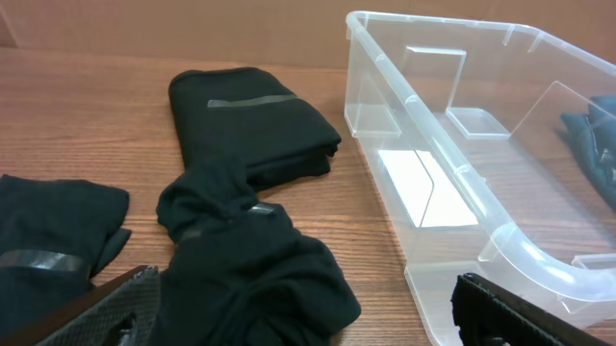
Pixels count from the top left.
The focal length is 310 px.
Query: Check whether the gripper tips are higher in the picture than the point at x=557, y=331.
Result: Yes.
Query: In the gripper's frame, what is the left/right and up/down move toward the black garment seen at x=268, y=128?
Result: It's 1.8 in to the left and 1.2 in down in the gripper's frame.
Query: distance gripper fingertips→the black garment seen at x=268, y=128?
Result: I'd put it at 10.2 in.
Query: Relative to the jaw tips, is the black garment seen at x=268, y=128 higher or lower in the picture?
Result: In the picture, the black garment seen at x=268, y=128 appears higher than the jaw tips.
